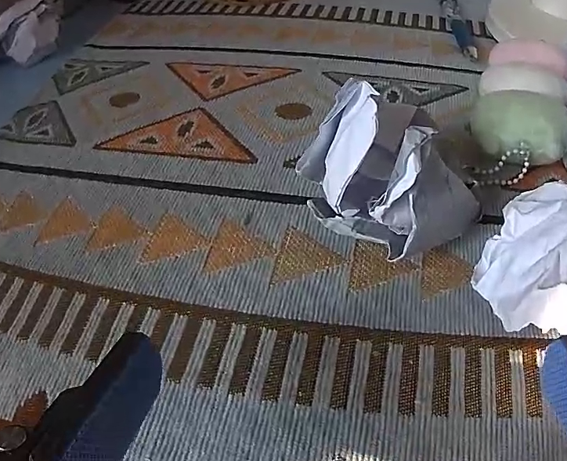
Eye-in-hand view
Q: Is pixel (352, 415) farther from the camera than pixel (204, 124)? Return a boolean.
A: False
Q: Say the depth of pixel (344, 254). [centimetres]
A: 18.2 cm
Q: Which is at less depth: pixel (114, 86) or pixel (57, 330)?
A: Pixel (57, 330)
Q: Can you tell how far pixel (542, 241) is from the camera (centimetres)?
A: 13.2 cm
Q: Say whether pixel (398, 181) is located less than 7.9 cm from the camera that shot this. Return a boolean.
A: False
